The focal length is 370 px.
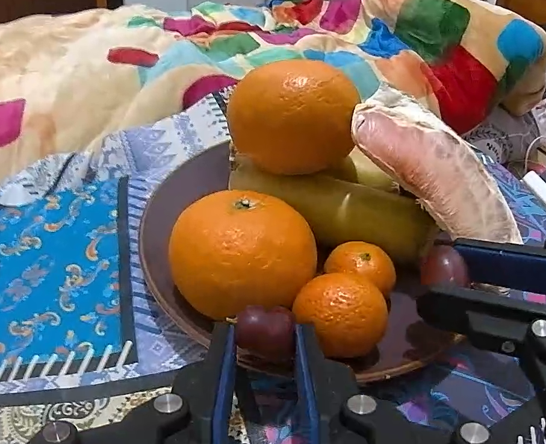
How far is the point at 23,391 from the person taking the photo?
0.428ft

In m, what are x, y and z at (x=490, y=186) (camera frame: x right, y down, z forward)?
(0.107, -0.019, 0.159)

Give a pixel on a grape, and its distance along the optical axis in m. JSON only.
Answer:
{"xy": [265, 326], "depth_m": 0.119}

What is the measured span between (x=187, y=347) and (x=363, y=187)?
4.50 inches

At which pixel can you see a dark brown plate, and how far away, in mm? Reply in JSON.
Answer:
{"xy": [164, 213], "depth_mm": 201}

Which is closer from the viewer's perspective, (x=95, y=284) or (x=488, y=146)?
(x=95, y=284)

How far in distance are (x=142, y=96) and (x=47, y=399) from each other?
35.4cm

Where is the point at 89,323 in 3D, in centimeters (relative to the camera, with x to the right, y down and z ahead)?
(-9.1, 5.0, 16.3)

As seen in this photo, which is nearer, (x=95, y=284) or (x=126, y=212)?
(x=95, y=284)

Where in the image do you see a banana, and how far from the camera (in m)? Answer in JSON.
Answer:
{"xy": [345, 206], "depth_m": 0.177}

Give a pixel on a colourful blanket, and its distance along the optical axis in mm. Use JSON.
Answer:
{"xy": [357, 25], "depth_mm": 730}

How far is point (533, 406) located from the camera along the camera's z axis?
0.427 feet

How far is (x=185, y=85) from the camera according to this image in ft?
1.300

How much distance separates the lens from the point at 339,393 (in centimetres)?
8.2

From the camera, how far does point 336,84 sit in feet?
0.527

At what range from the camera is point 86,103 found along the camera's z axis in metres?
0.409

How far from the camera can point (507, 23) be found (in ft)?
1.598

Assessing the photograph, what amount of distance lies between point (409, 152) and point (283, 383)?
11.3 cm

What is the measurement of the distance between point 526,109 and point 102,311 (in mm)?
837

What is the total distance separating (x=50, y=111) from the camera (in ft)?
1.286

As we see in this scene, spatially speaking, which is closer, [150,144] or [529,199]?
[529,199]
